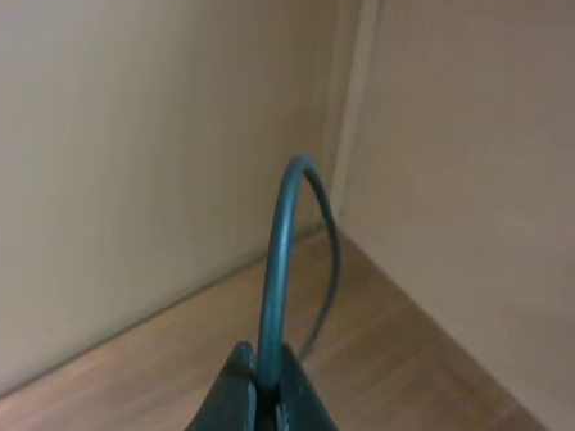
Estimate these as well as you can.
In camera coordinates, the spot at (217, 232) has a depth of 60.6 cm.
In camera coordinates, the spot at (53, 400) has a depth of 53.8 cm.
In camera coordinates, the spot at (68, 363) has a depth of 57.2 cm.
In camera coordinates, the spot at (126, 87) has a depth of 38.7 cm.
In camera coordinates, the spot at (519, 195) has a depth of 43.1 cm.
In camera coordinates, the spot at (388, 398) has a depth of 56.5 cm.
